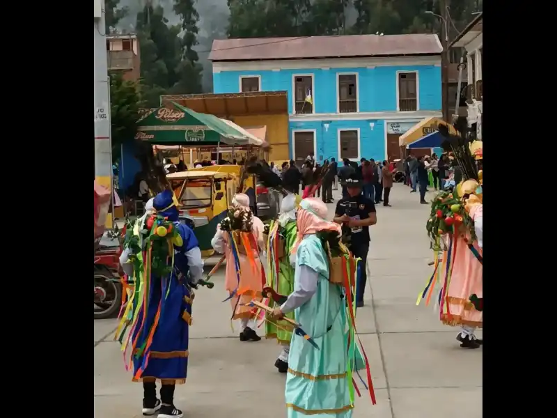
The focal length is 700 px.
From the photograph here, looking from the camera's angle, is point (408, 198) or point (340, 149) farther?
point (340, 149)

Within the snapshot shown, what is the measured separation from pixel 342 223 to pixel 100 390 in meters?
3.11

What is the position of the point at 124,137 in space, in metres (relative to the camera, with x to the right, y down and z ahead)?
(-1.32, -0.62, 6.10)

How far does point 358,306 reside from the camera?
8.14 metres

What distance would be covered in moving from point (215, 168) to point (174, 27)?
7837 millimetres

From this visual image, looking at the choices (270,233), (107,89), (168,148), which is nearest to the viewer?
(270,233)

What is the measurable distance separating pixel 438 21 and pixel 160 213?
13.6 meters

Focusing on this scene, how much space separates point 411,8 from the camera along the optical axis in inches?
562

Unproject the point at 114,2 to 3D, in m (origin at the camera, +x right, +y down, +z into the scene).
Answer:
(-1.45, -1.83, 6.25)

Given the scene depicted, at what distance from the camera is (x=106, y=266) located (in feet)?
25.1

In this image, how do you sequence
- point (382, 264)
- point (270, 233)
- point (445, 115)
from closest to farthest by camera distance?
point (270, 233) < point (382, 264) < point (445, 115)

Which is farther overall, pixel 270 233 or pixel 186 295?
pixel 270 233

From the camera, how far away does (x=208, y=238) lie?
426 inches

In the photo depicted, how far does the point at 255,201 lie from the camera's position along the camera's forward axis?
12.7m

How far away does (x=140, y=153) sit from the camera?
5.11 metres

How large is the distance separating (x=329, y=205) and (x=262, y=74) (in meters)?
9.91

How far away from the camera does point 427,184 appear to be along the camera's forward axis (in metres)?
20.9

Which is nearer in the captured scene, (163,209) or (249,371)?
(163,209)

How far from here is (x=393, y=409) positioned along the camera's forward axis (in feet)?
16.0

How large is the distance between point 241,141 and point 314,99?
46.2ft

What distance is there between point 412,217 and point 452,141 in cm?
1122

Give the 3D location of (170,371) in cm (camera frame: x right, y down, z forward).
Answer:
(-71, 107, 465)

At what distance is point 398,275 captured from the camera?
33.3 feet
